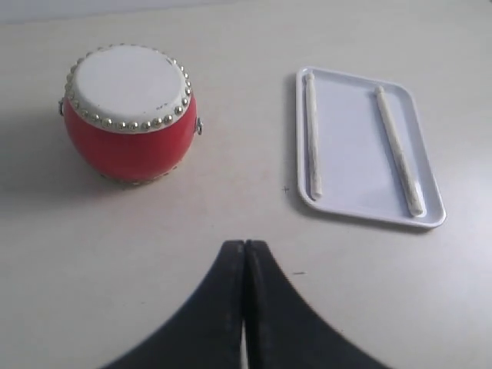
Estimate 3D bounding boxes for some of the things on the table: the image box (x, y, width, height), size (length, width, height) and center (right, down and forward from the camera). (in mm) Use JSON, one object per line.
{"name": "red drum", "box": [60, 44, 142, 139], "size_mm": [122, 121, 108], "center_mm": [-123, -64, 415]}

